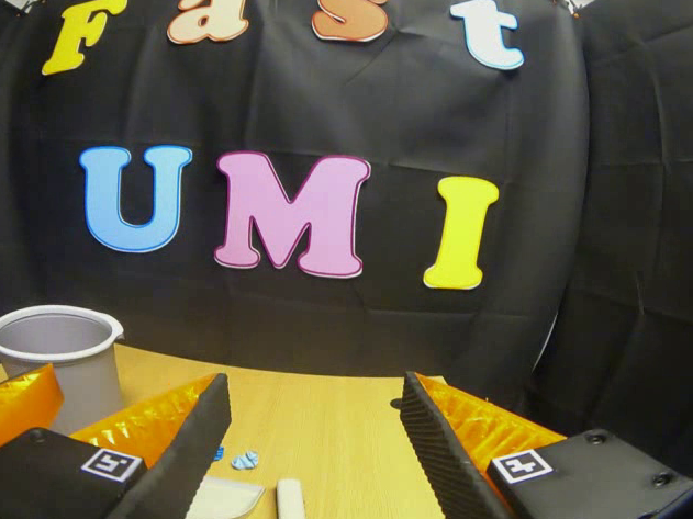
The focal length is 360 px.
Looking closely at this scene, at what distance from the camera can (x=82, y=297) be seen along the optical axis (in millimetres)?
751

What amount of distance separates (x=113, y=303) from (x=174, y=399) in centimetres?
85.2

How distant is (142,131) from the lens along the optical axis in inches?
26.29

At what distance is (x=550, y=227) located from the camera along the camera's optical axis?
2.671ft

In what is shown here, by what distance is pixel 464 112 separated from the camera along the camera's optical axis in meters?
0.72

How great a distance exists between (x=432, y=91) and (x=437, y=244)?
40.0cm

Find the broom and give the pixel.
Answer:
[293, 512]

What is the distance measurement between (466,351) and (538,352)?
0.27 metres

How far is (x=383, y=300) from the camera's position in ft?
2.67

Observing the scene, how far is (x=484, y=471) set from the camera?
7.1cm

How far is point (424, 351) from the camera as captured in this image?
0.86 metres

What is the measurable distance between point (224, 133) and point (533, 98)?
0.79m

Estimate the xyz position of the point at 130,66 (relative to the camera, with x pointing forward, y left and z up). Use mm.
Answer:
(617, 527, 532)

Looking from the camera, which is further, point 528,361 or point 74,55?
point 528,361

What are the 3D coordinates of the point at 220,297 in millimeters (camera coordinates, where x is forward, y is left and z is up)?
(778, 292, -107)

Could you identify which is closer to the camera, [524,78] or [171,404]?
[171,404]

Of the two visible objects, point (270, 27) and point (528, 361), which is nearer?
point (270, 27)

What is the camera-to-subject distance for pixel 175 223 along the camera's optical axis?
72.9 cm
